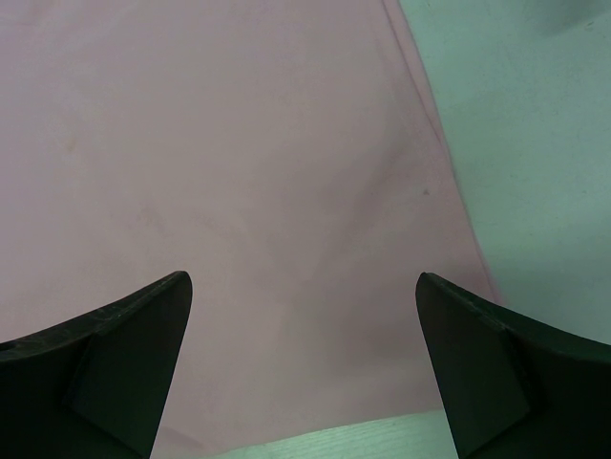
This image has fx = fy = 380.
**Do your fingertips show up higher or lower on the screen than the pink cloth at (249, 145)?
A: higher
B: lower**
B

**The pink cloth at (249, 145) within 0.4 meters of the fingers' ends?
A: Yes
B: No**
A

